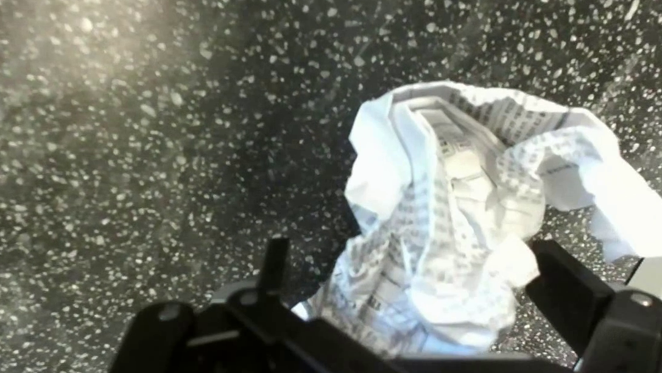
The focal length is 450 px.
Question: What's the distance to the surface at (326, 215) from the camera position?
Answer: Roughly 17.3 centimetres.

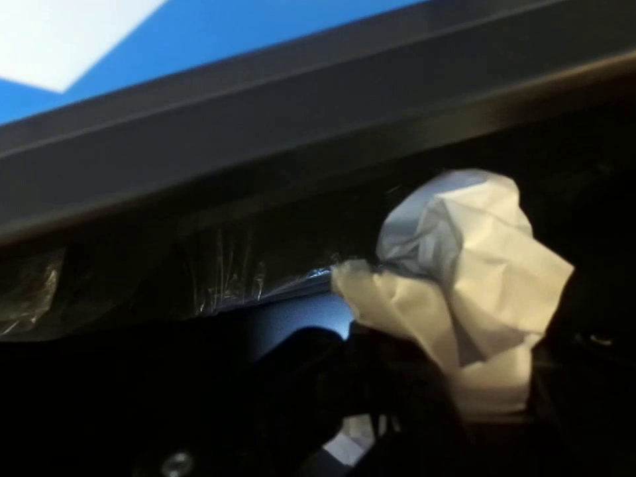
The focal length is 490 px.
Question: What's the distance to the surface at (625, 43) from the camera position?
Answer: Roughly 9.0 centimetres.

